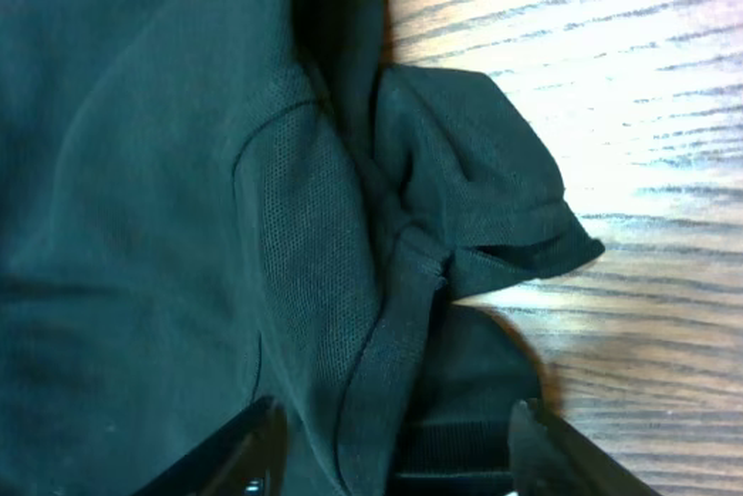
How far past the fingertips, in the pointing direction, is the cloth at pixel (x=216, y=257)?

8.1 cm.

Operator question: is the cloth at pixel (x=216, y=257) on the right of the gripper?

No.

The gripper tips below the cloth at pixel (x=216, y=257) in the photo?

Yes.

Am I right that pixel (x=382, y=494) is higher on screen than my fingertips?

No.

